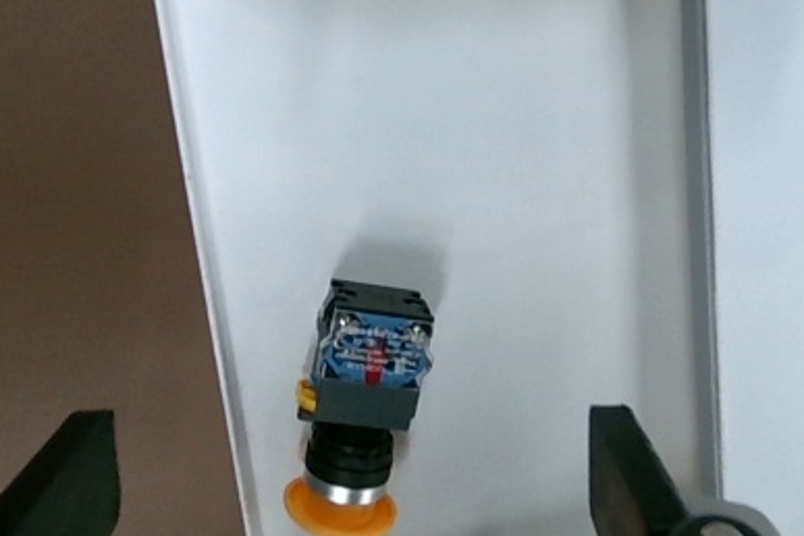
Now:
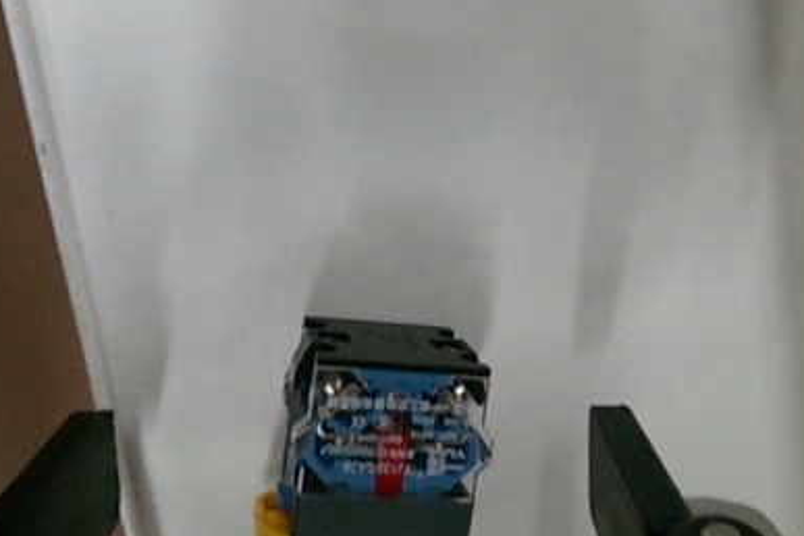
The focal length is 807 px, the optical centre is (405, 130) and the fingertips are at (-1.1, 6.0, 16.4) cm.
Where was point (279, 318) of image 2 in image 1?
[316, 278]
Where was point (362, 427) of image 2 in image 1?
[359, 345]
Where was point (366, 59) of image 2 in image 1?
[380, 129]
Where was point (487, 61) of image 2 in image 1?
[453, 131]
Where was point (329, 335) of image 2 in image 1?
[344, 291]
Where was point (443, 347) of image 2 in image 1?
[411, 303]
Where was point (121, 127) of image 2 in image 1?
[234, 164]
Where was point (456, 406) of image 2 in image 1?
[413, 337]
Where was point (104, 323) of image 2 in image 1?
[215, 274]
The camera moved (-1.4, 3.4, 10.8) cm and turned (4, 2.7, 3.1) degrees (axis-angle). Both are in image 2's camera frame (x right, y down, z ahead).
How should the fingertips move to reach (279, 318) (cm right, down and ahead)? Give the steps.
In image 1: (316, 278)
Lens distortion: small
Without the rotation = (316, 278) rotated by (-4, -2.7, -3.1) degrees = (285, 344)
Shift in y = 344 - 318 = 26 px
Pixels from centre = 344 - 130 = 214 px
Depth = (focal length × move down - pixels from centre × move ahead) / shift = (807 × 3.4 - 214 × 10.8) / 26 = (2743.8 - 2311.2) / 26 = 432.6 / 26 = 16.6 cm
Right of the camera = (x - centre x) × depth / focal length = (279 - 405) × 16.6 / 807 = -2.6 cm
Down from the camera = (y - centre y) × depth / focal length = (318 - 130) × 16.6 / 807 = 3.9 cm
Offset = (right, down, depth) - fingertips = (-2.6, 3.9, 16.6) - (-1.1, 6.0, 16.4) = (-1.5, -2.1, 0.2) cm
Between the fingers? no
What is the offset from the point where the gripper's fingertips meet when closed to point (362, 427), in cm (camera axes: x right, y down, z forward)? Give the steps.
In image 1: (359, 345)
Lens distortion: small, but the parallax is too slight for a reliable depth
Estimated depth ≈ 14.2 cm
Right of the camera = (x - centre x) × depth / focal length = (362 - 405) × 14.2 / 807 = -0.8 cm
Down from the camera = (y - centre y) × depth / focal length = (427 - 130) × 14.2 / 807 = 5.2 cm
Offset = (right, down, depth) - fingertips = (-0.8, 5.2, 14.2) - (-1.1, 6.0, 16.4) = (0.3, -0.8, -2.2) cm
Between the fingers? yes
